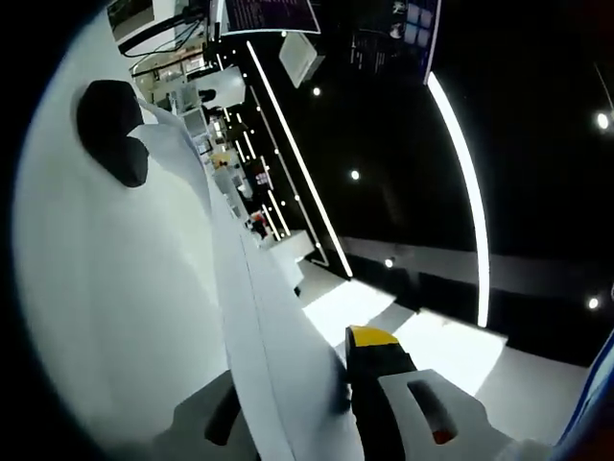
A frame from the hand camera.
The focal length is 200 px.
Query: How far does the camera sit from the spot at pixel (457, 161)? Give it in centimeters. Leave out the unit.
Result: 169.3
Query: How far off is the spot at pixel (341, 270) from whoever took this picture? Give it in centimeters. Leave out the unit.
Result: 545.0
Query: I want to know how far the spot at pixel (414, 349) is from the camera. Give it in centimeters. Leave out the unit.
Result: 242.0
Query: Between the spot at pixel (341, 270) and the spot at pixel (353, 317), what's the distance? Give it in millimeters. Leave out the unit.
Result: 1883
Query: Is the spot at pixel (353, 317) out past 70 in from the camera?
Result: Yep
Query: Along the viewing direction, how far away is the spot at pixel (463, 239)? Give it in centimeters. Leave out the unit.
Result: 201.8
